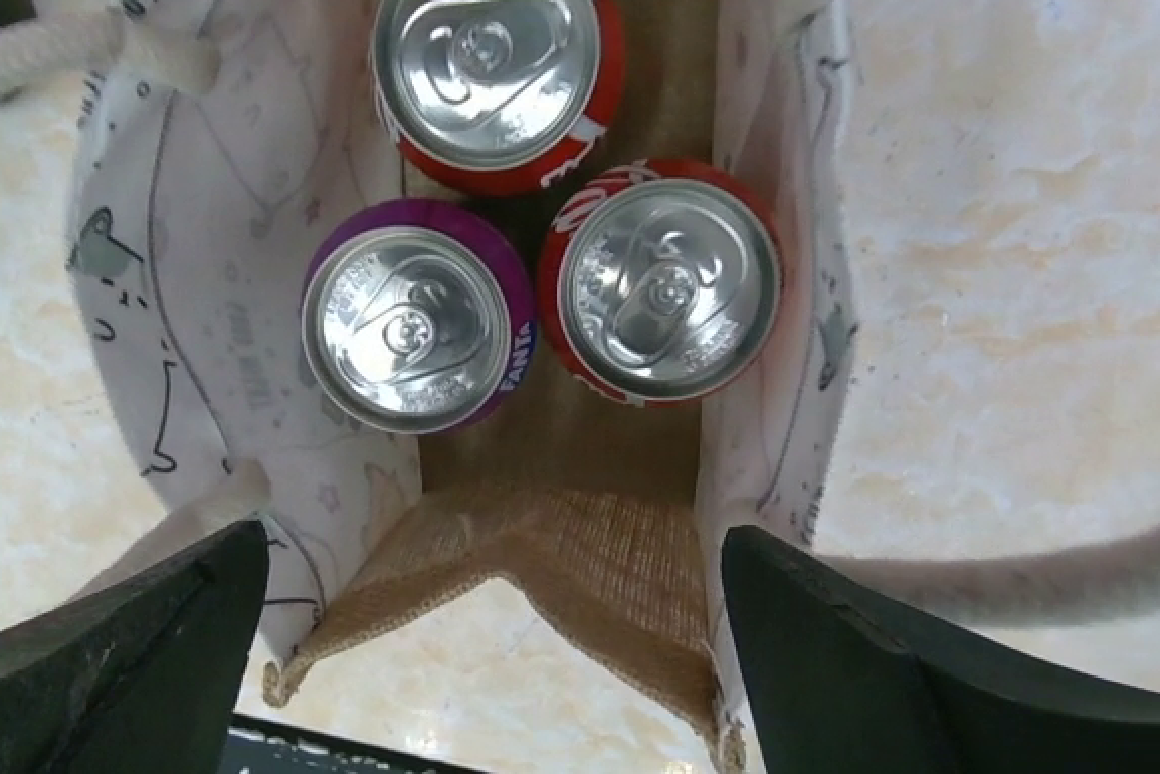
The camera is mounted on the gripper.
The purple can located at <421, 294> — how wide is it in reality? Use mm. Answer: Somewhere near 60 millimetres.
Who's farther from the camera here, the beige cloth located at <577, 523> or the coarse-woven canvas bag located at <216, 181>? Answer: The beige cloth, I'd say.
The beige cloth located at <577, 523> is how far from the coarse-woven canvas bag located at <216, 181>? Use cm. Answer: Just about 14.7 centimetres.
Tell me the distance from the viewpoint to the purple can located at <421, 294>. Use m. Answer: 0.200 metres.
